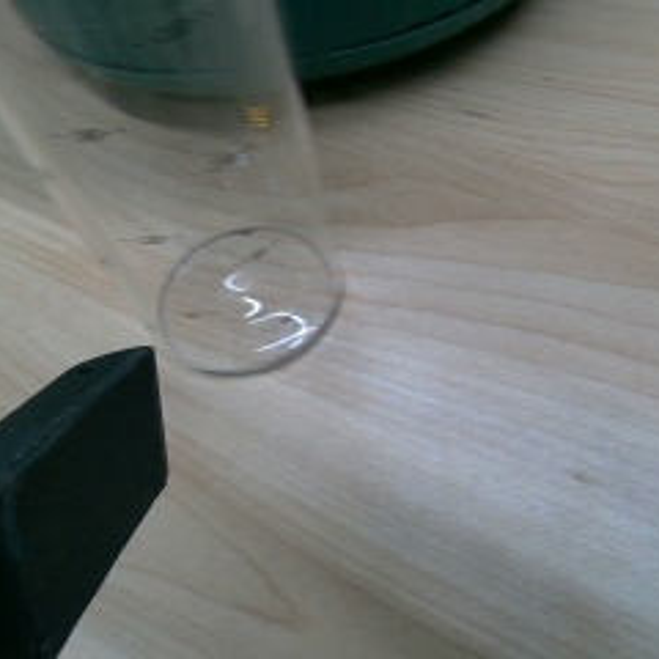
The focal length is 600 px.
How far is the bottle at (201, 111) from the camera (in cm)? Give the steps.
Actual span ≈ 9.4 cm
Edges: (66, 208), (287, 50)
Span in the image = √((287 − 66)² + (208 − 50)²) = 272 px
Distance = focal length × actual span / span in the image = 600 × 9.4 / 272 = 20.7 cm
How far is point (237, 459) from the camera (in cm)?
14.9
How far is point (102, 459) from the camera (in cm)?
7.1
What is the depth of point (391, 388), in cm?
15.7
